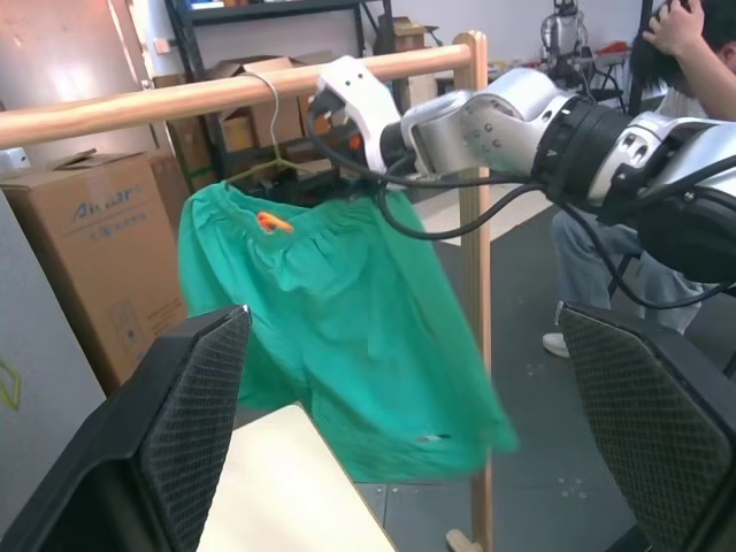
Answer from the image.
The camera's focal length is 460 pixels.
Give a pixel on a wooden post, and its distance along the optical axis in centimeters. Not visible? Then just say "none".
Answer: <478, 288>, 66.0 cm
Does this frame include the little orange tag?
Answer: yep
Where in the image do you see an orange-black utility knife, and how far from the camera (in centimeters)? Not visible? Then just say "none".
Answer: none
